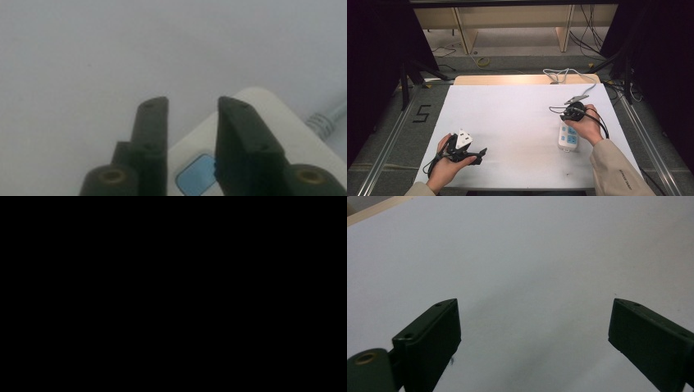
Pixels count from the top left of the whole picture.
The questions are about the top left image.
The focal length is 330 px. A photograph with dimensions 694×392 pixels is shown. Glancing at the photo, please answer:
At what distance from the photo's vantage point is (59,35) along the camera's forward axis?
186 millimetres

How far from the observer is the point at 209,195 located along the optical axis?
12.9 centimetres

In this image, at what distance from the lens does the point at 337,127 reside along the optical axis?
178 mm

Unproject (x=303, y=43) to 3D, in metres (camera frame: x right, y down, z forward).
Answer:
(0.079, -0.033, 0.201)

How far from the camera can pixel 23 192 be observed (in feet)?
0.49

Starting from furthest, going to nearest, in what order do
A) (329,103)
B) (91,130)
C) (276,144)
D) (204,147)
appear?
(329,103), (91,130), (204,147), (276,144)

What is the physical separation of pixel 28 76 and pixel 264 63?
133 mm

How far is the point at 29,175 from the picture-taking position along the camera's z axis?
0.15 meters

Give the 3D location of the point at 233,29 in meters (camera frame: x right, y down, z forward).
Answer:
(0.036, -0.041, 0.200)

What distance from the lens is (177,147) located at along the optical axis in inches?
5.38

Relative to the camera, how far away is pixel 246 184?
7.6cm

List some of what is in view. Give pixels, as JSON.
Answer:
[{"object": "power strip", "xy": [331, 167]}]

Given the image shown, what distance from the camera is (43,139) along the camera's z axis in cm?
16.2

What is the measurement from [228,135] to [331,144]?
110 millimetres

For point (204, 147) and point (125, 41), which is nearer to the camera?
point (204, 147)

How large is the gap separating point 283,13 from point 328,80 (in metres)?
0.05

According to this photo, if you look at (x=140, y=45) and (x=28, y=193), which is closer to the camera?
(x=28, y=193)
